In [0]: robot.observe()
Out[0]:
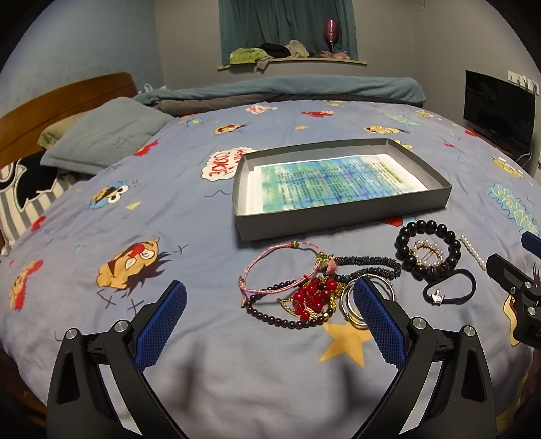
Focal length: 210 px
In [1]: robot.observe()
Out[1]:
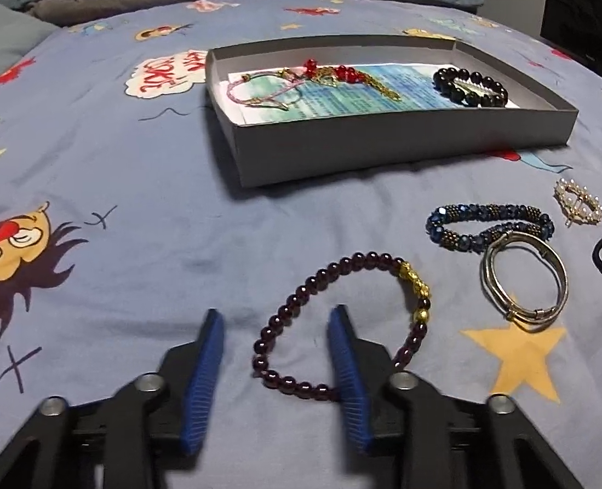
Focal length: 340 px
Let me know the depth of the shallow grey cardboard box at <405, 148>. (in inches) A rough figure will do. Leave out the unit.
7
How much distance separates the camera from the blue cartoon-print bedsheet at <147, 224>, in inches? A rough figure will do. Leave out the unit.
6
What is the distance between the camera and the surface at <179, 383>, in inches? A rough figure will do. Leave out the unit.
3
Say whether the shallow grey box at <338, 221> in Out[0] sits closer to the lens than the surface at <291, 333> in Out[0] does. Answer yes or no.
no
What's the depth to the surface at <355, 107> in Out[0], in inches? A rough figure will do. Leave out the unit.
32
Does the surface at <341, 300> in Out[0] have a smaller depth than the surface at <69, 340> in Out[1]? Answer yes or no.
no
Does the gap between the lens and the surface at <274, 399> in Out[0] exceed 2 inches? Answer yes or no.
yes
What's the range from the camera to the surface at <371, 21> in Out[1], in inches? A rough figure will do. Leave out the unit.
22
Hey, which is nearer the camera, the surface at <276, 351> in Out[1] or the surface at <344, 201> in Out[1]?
surface at <276, 351> in Out[1]
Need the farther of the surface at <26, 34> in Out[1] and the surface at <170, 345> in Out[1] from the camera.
surface at <26, 34> in Out[1]
